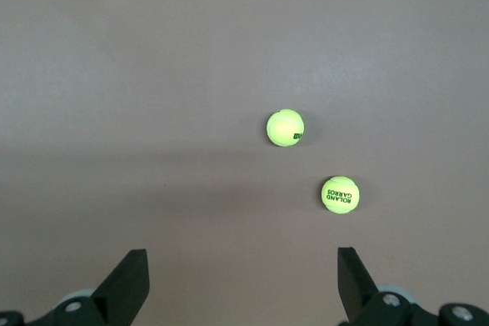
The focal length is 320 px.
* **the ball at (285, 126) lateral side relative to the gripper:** Right
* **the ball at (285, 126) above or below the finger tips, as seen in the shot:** Above
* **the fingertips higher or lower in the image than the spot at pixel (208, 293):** Higher
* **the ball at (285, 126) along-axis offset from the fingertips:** 40.8 centimeters
